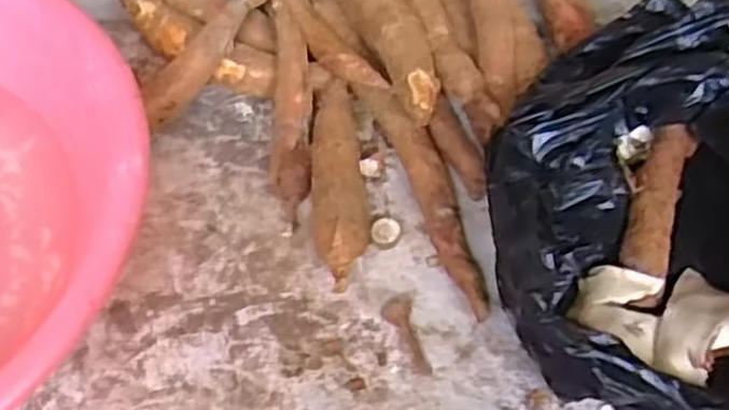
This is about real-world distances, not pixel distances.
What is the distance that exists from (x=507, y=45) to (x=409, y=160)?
0.12m

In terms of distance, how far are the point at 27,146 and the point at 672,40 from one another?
0.45m

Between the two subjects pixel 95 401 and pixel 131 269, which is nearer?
pixel 95 401

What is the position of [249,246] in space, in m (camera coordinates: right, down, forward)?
(-0.081, 0.029, 0.578)

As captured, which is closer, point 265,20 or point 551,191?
point 551,191

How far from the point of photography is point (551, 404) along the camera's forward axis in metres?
0.52

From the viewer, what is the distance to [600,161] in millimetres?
592

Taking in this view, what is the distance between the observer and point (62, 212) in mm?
551

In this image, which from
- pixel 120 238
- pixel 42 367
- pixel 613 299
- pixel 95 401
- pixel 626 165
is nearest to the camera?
pixel 42 367

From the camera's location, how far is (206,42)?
60.8cm

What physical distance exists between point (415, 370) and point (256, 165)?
0.643ft

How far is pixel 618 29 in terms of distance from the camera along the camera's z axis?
59.5 cm

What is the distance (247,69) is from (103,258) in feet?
0.81

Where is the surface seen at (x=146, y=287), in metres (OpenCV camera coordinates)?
(-0.147, 0.056, 0.550)

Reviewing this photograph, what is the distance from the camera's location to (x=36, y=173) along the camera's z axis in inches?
22.42

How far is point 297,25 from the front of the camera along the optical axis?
629 mm

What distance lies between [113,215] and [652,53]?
0.37 metres

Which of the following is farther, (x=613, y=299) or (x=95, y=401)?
(x=613, y=299)

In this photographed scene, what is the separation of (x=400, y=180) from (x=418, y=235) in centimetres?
4.9

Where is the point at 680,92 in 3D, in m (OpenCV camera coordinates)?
(0.209, -0.075, 0.572)

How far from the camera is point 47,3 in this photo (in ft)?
1.75

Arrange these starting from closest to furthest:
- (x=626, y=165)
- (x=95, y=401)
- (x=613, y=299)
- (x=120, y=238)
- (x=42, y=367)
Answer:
(x=42, y=367), (x=120, y=238), (x=95, y=401), (x=613, y=299), (x=626, y=165)

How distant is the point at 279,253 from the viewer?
0.57m
